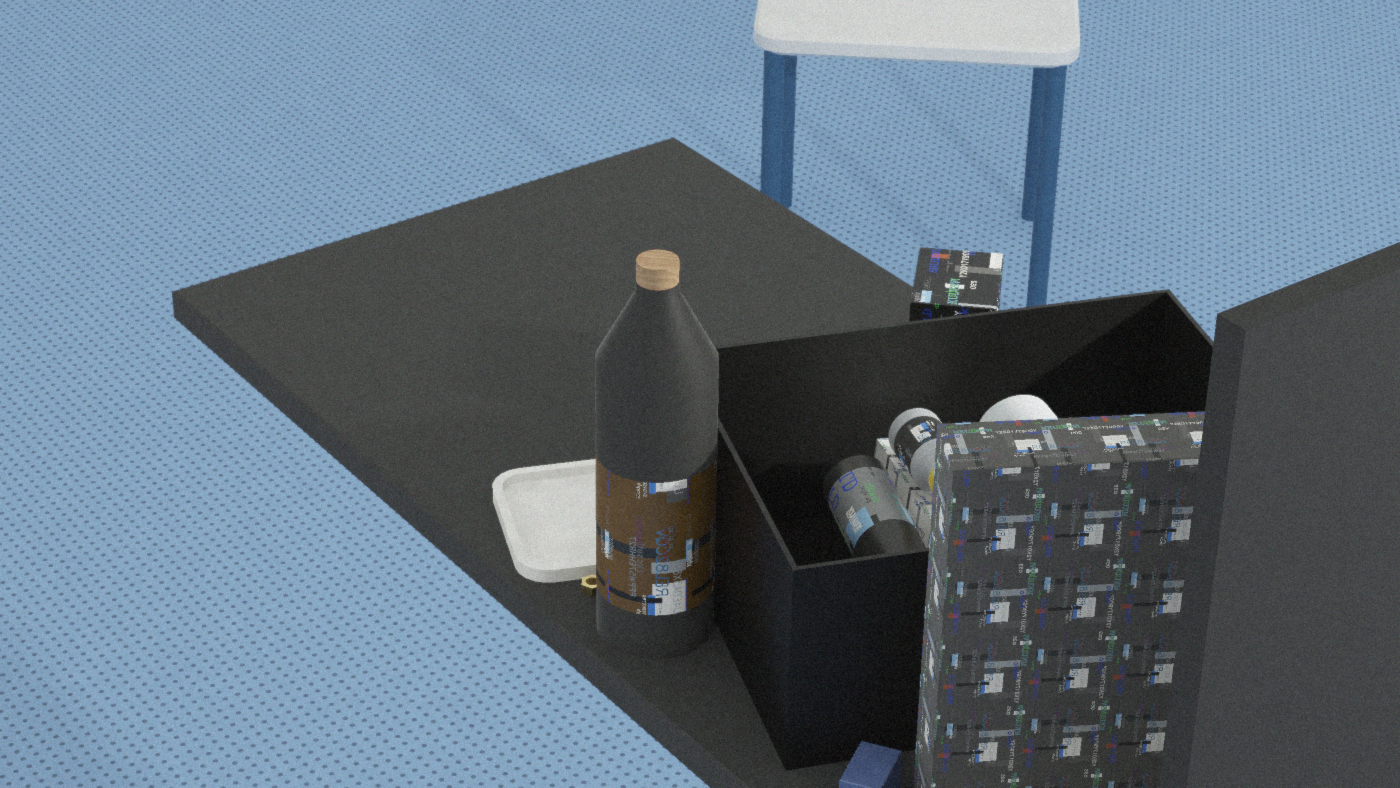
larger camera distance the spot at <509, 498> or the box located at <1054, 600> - The spot at <509, 498>.
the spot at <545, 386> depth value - 246 centimeters.
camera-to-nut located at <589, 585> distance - 219 centimeters.
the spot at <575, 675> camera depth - 340 centimeters.
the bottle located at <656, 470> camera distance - 204 centimeters.
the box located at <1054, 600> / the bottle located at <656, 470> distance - 32 centimeters.
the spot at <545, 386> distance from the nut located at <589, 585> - 31 centimeters.
